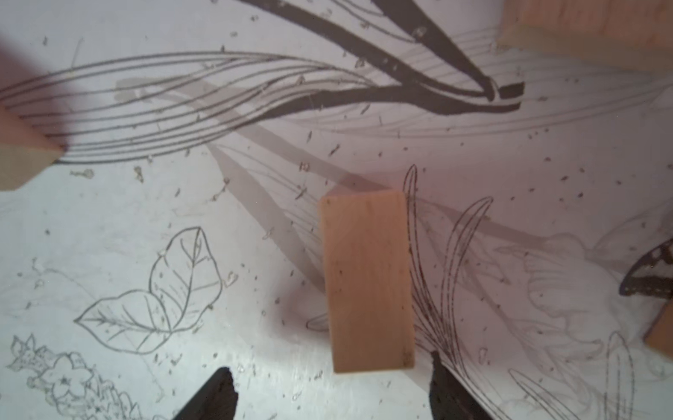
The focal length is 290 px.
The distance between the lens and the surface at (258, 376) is 12 cm.
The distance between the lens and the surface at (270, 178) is 11 cm.
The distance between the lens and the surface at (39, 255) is 12 cm.
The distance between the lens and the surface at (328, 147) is 11 cm.
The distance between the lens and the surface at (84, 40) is 11 cm.
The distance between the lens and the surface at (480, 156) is 11 cm.
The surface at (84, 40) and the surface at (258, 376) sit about 14 cm from each other.
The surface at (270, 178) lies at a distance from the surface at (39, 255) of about 10 cm.
